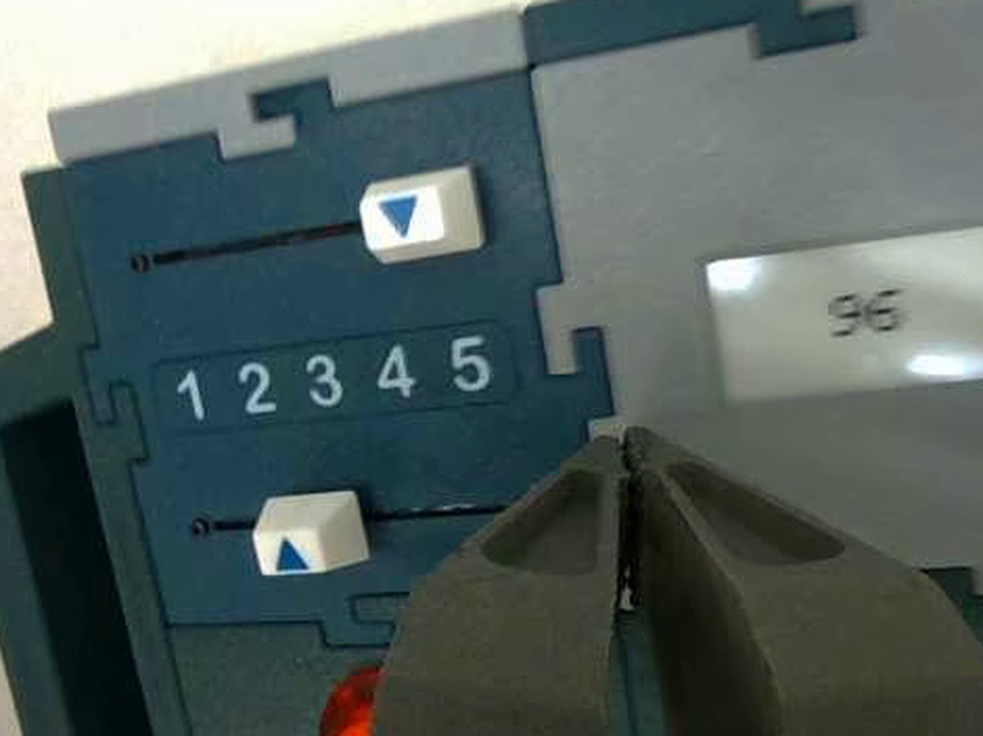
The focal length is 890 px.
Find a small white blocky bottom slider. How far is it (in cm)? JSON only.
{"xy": [308, 538], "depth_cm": 15.9}
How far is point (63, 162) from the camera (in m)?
0.175
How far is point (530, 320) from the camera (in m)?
0.158
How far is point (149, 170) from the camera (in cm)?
17.1
